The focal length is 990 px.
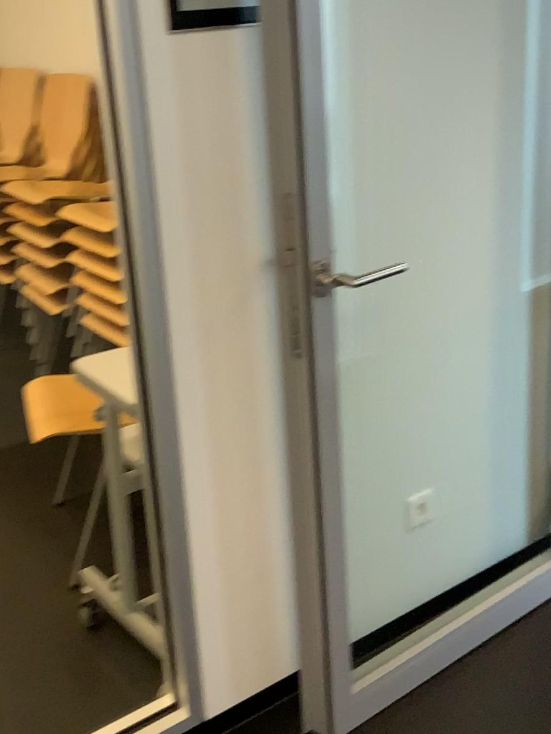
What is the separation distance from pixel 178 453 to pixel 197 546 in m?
0.23

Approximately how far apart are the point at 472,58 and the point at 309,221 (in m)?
0.67

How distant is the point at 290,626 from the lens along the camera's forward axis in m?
2.15

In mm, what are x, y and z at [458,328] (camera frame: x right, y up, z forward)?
(441, 94, 2387)

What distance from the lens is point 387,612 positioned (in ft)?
8.07

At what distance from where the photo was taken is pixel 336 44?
1919 millimetres

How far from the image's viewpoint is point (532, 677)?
7.71 ft

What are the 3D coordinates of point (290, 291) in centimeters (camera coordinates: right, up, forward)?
(3, 14, 182)

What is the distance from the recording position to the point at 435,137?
2163 mm

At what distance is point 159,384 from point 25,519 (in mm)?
1470

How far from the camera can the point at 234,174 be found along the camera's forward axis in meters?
1.86

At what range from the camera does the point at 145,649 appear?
236 cm

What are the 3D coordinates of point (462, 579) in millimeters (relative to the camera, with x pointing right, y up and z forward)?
(488, -553, 2621)

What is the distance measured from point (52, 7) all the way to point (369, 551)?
303cm

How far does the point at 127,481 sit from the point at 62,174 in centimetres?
210

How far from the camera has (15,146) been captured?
4.38 metres

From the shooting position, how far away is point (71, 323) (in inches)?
139

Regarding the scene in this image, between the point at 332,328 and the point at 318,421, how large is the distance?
227 mm
